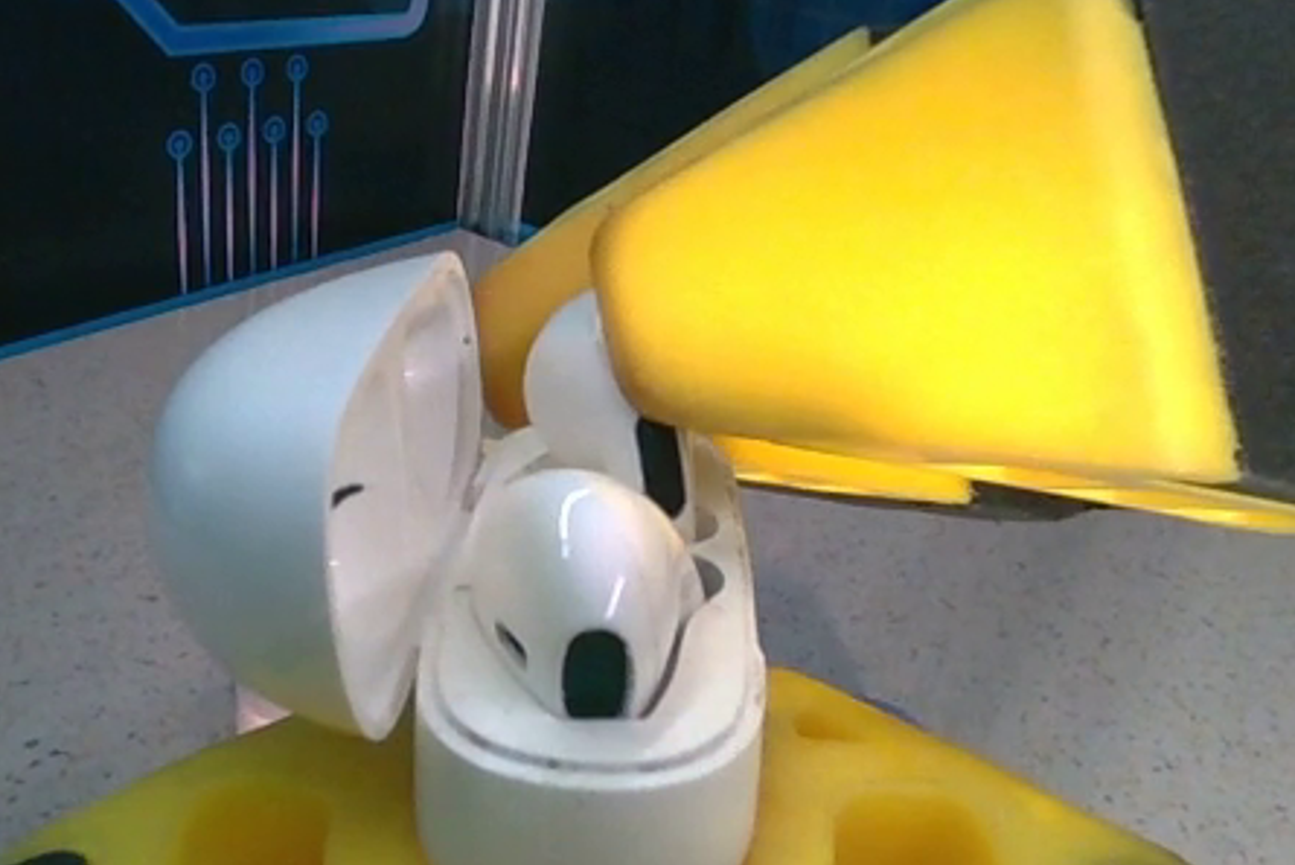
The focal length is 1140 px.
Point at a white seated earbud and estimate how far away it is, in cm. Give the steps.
Pixel: (583, 578)
Edges: (466, 542), (677, 640)
Size in pixels = √((677 - 466)² + (640 - 542)²) = 233 px
Real size ≈ 1.3 cm
Depth = focal length · real size / size in pixels = 1140 · 1.3 / 233 = 6.4 cm
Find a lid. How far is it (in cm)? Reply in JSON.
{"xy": [318, 444], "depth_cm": 5.9}
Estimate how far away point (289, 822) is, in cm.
6.8
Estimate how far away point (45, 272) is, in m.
0.638
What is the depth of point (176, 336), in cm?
63.8
